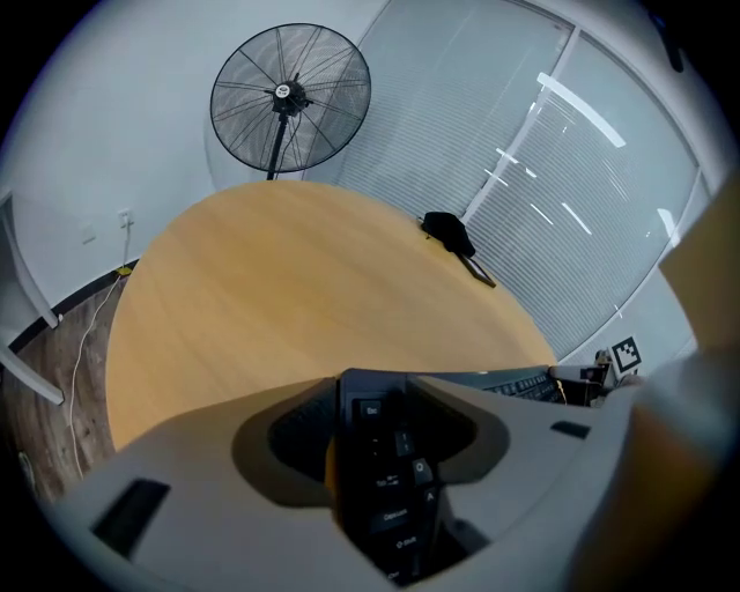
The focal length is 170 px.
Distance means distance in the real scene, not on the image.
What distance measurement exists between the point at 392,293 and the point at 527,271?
0.917 m

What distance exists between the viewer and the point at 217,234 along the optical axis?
15.8 centimetres

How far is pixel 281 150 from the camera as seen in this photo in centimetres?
68.5

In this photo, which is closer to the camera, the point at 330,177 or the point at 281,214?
the point at 281,214

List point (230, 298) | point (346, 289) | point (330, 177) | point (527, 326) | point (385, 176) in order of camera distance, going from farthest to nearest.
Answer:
point (330, 177) → point (385, 176) → point (527, 326) → point (346, 289) → point (230, 298)

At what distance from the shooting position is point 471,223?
0.767m

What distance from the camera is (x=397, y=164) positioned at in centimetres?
78.8

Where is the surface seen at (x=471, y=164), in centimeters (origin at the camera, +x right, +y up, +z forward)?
(47.0, 62.0, 64.1)

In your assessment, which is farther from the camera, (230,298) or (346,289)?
(346,289)

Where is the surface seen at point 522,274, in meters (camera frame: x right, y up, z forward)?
(0.776, 0.109, 0.732)

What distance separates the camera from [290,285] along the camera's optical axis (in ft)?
0.529

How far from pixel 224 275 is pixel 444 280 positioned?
1.186ft

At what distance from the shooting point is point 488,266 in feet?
2.647

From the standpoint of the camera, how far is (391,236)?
1.305 ft

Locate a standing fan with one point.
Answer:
[290,97]

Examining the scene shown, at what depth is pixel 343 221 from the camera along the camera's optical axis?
340mm

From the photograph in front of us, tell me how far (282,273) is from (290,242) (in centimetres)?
6.5

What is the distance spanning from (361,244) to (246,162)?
0.856 meters
